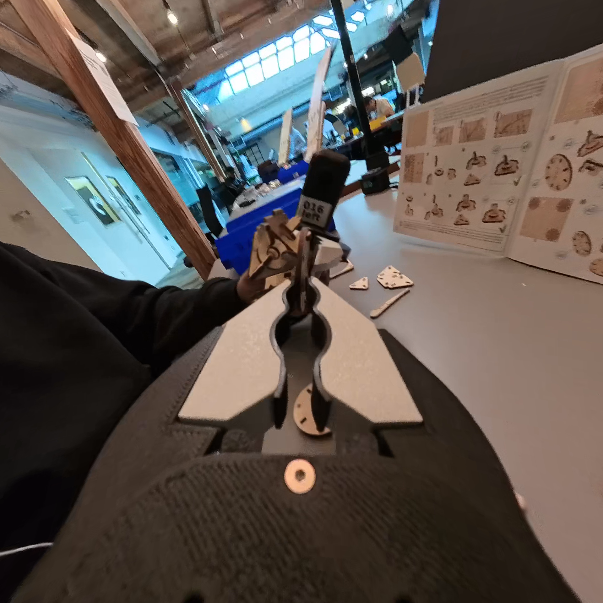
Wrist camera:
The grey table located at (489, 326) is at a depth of 22 cm.
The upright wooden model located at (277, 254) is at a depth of 14 cm.
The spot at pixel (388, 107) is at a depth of 339 cm.
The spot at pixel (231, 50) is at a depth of 472 cm.
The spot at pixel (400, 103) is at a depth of 305 cm.
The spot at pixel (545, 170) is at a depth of 23 cm.
